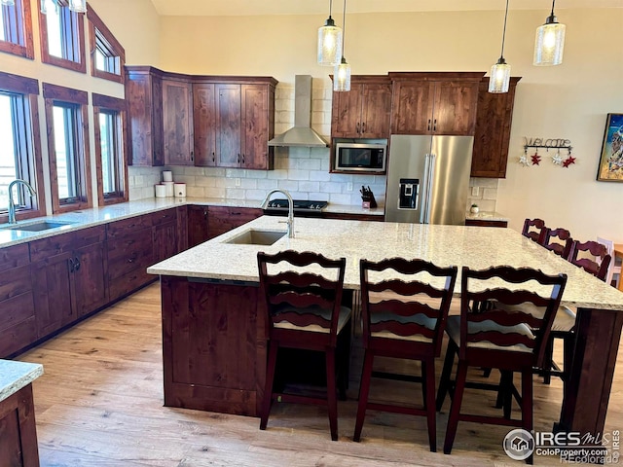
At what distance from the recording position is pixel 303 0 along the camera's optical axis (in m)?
5.01

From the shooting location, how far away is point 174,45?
552 centimetres

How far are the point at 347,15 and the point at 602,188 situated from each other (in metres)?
3.81

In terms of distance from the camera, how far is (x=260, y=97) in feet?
16.8

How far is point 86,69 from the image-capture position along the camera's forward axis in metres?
4.11

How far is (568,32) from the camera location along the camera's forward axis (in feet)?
15.5

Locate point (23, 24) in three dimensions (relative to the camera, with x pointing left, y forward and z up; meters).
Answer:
(2.39, 3.34, 1.74)

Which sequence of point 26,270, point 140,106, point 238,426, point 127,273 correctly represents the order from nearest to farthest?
point 238,426, point 26,270, point 127,273, point 140,106

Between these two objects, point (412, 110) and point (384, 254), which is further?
point (412, 110)

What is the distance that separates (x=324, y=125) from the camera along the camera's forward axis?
17.5 ft

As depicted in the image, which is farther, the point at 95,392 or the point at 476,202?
the point at 476,202

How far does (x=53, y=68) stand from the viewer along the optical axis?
3684mm

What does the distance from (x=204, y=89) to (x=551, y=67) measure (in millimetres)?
4229

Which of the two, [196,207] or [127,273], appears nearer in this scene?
[127,273]

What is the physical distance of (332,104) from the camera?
16.4 ft

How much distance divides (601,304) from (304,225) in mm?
2233

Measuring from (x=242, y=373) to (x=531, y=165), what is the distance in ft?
14.5

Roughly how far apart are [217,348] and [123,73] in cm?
390

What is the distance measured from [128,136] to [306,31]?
2621mm

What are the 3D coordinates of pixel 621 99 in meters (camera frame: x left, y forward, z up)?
(-3.64, 4.72, 1.57)

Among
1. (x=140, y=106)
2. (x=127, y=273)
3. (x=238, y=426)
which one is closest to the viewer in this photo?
(x=238, y=426)

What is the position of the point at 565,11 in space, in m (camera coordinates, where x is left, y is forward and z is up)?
(-2.97, 4.71, 2.61)

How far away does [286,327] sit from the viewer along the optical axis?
83.4 inches
